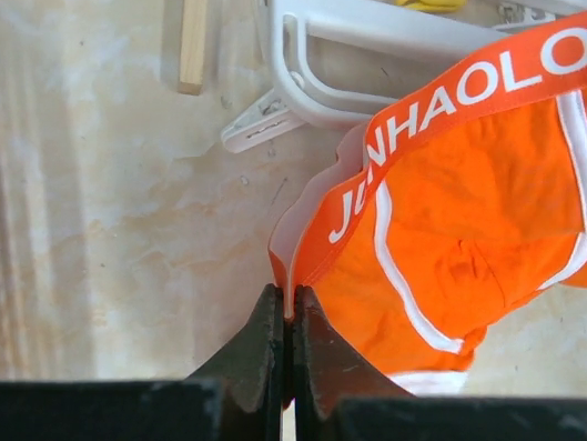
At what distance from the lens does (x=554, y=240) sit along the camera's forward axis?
233 millimetres

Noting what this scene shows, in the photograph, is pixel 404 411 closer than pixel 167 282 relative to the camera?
Yes

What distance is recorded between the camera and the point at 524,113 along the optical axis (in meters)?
0.197

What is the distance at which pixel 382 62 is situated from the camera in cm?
31.1

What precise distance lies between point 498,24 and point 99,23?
0.852 feet

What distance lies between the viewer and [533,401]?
0.033m

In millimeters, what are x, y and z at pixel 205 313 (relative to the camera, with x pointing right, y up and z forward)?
(-51, -55, 279)

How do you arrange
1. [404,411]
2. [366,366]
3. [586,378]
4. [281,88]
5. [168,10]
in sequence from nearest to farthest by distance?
[404,411] → [366,366] → [281,88] → [168,10] → [586,378]

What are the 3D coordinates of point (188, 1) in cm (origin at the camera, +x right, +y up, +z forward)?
(-5.6, 11.6, 25.6)

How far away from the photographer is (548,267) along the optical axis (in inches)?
9.59

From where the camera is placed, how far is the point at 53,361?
256mm

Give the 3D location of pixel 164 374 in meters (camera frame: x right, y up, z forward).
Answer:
(-0.074, -0.089, 0.272)

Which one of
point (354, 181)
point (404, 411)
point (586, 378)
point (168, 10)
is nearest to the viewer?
point (404, 411)

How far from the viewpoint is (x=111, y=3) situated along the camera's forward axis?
0.877 feet

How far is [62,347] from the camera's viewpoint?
258 mm

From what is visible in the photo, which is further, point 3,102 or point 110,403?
point 3,102

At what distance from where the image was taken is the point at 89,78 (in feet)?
0.865

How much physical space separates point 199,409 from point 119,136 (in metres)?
0.259

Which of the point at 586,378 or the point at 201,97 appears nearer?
the point at 201,97

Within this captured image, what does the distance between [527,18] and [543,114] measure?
0.179 m

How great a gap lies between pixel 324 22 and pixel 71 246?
18.0 centimetres

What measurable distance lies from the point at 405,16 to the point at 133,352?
0.240m

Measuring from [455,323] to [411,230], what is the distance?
0.070m
